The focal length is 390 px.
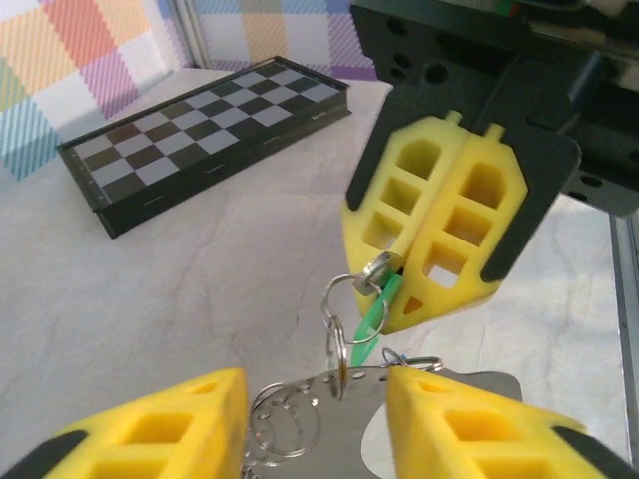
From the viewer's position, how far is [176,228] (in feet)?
1.410

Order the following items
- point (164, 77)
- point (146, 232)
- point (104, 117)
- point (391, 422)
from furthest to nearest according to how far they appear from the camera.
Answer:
1. point (164, 77)
2. point (104, 117)
3. point (146, 232)
4. point (391, 422)

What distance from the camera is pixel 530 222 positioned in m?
0.098

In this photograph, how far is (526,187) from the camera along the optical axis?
0.324 ft

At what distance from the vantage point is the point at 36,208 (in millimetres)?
489

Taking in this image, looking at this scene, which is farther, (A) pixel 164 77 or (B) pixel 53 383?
(A) pixel 164 77

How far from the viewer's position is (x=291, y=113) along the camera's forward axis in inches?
19.58

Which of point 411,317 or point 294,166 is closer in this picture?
point 411,317

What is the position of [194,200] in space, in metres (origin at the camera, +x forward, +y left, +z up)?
(0.461, 0.141, 0.048)

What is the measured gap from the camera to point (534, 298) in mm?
318

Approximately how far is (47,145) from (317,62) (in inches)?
18.58

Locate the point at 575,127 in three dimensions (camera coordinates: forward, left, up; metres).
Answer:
(0.116, -0.078, 0.034)

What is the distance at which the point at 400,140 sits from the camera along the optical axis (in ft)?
0.373

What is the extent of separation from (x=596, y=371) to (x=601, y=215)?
0.567ft

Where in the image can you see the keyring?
(344, 334)

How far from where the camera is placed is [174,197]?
1.473 ft

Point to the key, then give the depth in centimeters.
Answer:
[378, 266], 11.4 centimeters

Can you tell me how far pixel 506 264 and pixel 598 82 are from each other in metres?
0.051

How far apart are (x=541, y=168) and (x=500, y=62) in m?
0.032
